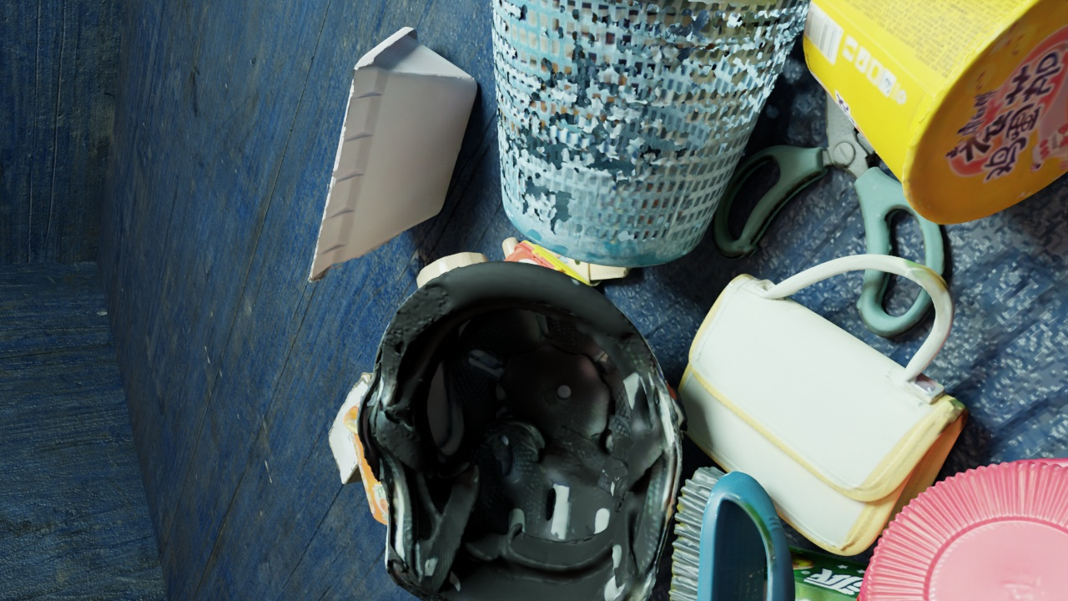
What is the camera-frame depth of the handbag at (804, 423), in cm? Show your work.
Edge pixels: (849, 255), (847, 556)
Real size across the view ≈ 18.6 cm
Apparent size = √((849 - 847)² + (556 - 255)²) = 301 px
Focal length ≈ 770 px
Distance = focal length · real size / apparent size = 770 · 18.6 / 301 = 47.6 cm
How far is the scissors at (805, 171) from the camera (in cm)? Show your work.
Edge pixels: (755, 152), (906, 332)
Real size across the view ≈ 15.3 cm
Apparent size = √((906 - 755)² + (332 - 152)²) = 235 px
Distance = focal length · real size / apparent size = 770 · 15.3 / 235 = 50.1 cm
